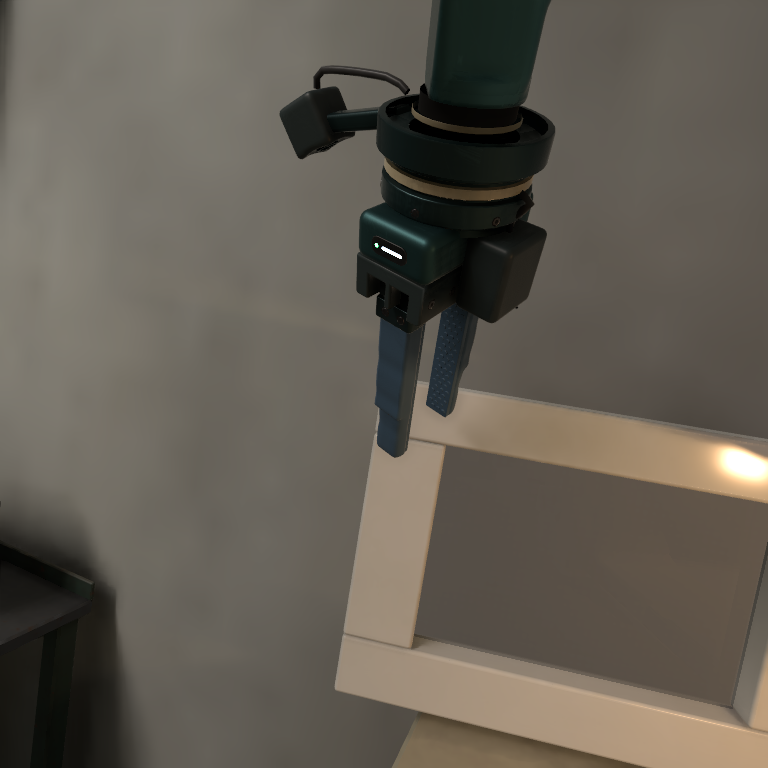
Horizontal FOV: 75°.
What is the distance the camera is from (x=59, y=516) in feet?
2.496

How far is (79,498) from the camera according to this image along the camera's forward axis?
2.442 feet

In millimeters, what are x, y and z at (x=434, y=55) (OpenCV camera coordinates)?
(17, -112, 170)

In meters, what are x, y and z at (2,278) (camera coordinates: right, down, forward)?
(-0.607, -0.168, 0.798)

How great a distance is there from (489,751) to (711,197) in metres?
0.497

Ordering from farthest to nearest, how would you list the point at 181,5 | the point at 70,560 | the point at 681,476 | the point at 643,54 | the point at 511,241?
the point at 70,560
the point at 181,5
the point at 643,54
the point at 681,476
the point at 511,241

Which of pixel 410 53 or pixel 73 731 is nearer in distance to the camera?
pixel 410 53

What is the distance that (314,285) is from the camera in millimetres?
593

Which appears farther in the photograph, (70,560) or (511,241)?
(70,560)

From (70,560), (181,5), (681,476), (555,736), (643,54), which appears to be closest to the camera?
(681,476)

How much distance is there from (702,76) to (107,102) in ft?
2.406

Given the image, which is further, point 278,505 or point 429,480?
point 278,505

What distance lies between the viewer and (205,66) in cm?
64.4

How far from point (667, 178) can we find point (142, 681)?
888mm

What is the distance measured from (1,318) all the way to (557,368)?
2.771ft

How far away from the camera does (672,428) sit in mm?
353

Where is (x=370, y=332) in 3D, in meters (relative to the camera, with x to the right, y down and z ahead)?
(-0.015, -0.058, 0.568)

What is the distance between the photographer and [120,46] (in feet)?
2.286

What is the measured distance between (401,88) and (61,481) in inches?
31.03

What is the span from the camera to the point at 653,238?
1.519ft

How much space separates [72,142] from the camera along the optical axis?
0.735m

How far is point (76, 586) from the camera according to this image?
699 millimetres

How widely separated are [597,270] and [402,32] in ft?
1.107
